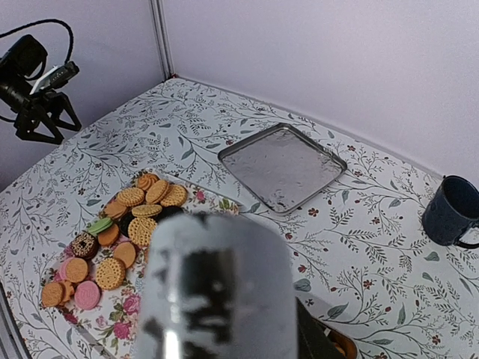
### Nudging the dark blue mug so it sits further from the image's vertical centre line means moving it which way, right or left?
Right.

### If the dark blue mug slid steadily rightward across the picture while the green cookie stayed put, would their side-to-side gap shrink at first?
No.

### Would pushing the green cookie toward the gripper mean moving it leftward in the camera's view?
No.

